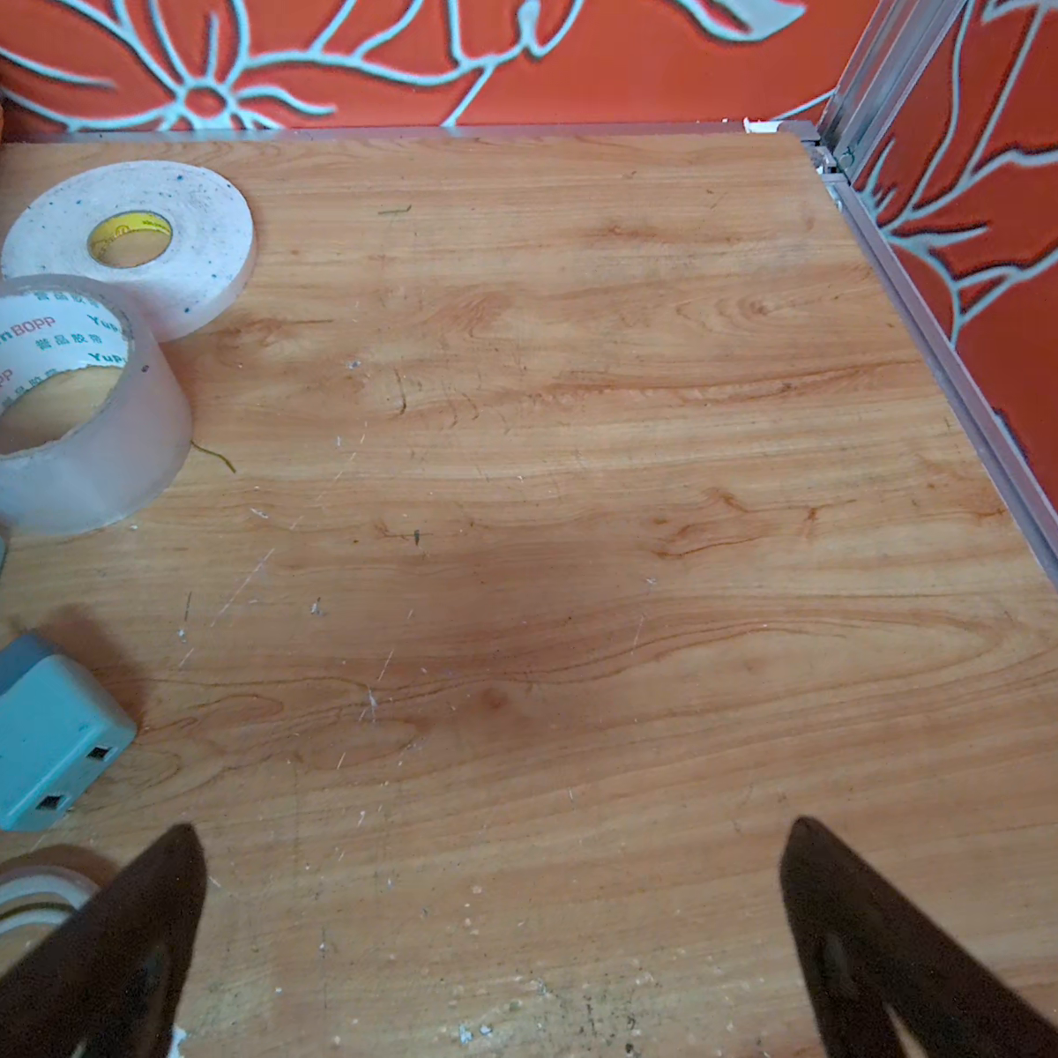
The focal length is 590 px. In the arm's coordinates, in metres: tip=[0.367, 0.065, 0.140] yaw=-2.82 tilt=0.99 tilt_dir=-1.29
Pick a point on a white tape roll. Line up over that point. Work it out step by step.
White tape roll: pixel (209, 265)
Going straight down, the gripper lands at: (474, 868)
Gap right in the image ≈ -0.146 m
Gap up in the image ≈ 0.256 m
Image right, in the arm's axes = (cos(yaw), sin(yaw)) = (cos(-2.82), sin(-2.82)) = (-0.949, -0.316)
Image up, in the arm's axes = (-sin(yaw), cos(yaw)) = (0.316, -0.949)
Move = gap right * image right + gap up * image up = -0.146 * (-0.949, -0.316) + 0.256 * (0.316, -0.949) = (0.219, -0.197) m
Goal = tip + move = (0.367, 0.065) + (0.219, -0.197) = (0.586, -0.132) m
Distance to move = sqrt(0.219^2 + (-0.197)^2) = 0.295 m
Lined up before the move (within 0.02 m)? 0.295 >= 0.02, so no
